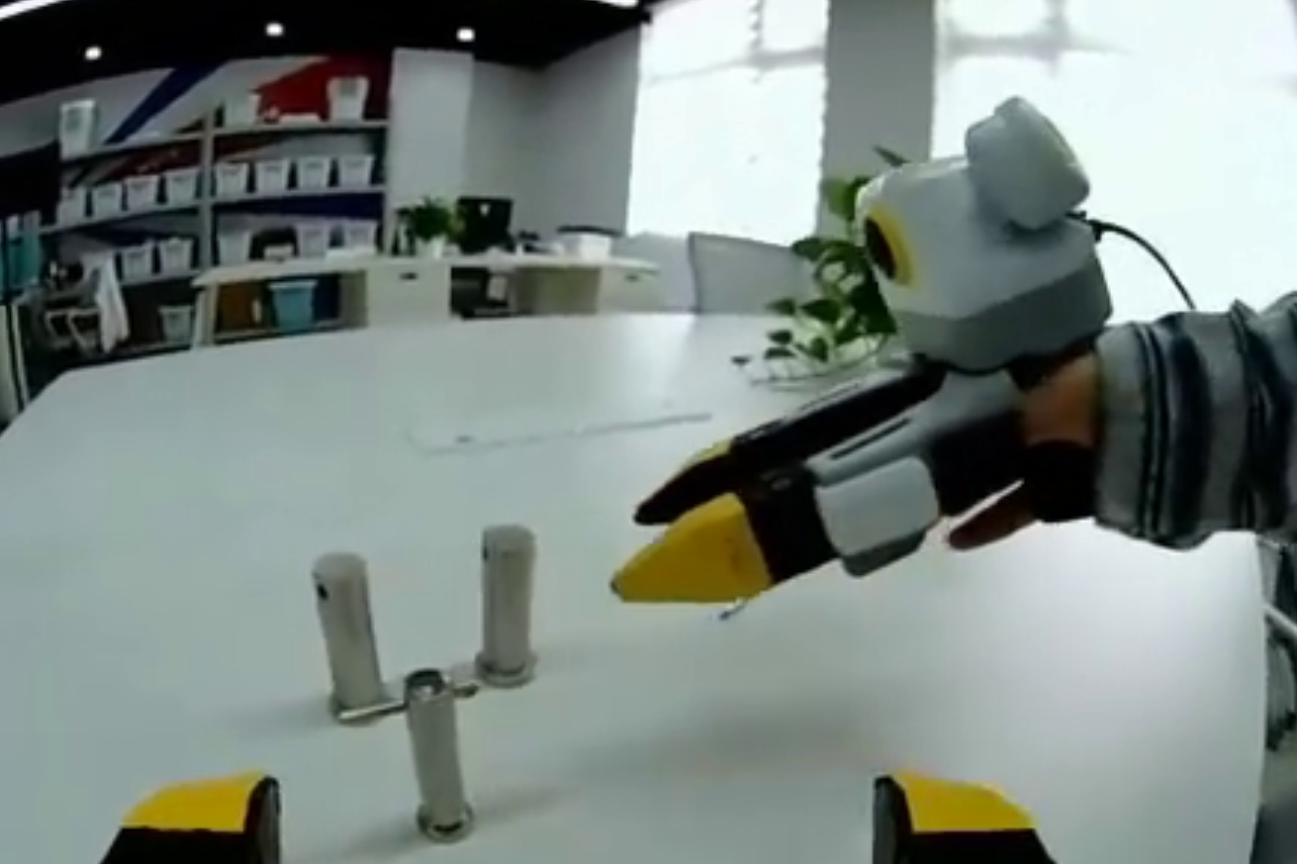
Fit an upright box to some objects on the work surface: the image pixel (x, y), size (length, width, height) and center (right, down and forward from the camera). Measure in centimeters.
silver metal cylinder: [443, 812], [1.4, 1.0, 6.3], [-5.8, 9.6, 15.3] cm

